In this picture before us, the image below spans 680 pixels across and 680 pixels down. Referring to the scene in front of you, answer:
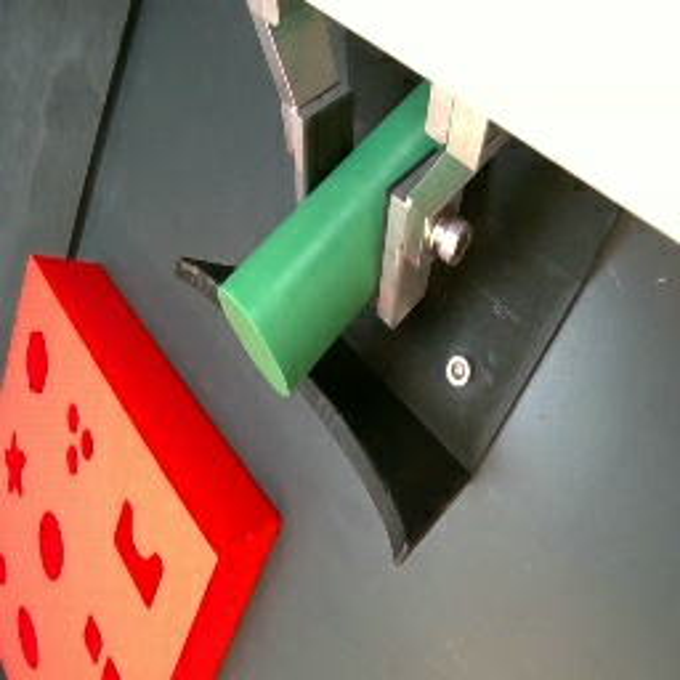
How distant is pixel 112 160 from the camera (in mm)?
324

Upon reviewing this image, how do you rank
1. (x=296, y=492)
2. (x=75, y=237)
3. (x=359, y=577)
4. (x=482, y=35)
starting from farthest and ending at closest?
(x=75, y=237)
(x=296, y=492)
(x=359, y=577)
(x=482, y=35)

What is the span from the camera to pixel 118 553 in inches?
9.30

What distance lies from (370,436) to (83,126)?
1.004 feet

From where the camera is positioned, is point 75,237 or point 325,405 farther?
point 75,237

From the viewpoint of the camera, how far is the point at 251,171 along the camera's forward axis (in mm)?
246

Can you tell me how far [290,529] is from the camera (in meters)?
0.232

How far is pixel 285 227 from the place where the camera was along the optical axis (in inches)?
5.26

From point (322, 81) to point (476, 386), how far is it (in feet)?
0.348

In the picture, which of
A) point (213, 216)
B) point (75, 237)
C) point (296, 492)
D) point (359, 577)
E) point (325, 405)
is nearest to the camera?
point (325, 405)

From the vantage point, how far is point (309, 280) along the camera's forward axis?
0.126 metres

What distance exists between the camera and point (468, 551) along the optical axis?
18.0 cm

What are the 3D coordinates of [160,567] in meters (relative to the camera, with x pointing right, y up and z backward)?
(-0.098, -0.096, -0.236)

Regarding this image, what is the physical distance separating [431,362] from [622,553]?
0.285ft

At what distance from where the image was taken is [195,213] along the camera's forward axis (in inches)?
10.73

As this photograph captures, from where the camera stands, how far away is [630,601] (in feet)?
0.488

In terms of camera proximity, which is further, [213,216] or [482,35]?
[213,216]

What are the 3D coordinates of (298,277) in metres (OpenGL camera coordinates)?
(-0.010, 0.015, -0.125)

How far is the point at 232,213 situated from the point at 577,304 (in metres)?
0.189

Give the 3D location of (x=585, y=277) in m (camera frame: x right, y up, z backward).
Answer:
(0.092, 0.018, -0.150)

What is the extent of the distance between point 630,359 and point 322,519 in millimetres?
149

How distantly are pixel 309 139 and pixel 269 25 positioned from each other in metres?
0.028

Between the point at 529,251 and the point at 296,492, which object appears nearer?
the point at 529,251
